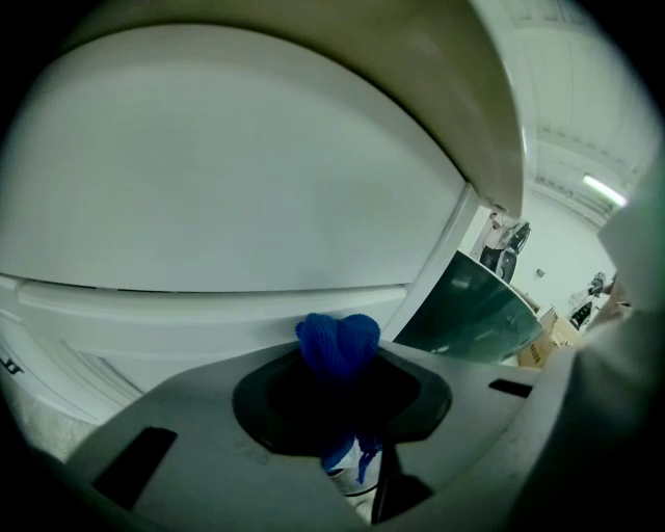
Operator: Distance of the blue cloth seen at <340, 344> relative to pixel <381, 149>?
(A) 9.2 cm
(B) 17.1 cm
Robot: (A) 9.2 cm
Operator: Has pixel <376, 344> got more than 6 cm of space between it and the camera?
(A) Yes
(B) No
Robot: (A) Yes
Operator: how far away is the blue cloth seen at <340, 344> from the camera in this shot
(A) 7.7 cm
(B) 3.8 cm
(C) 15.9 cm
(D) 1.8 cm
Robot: (A) 7.7 cm
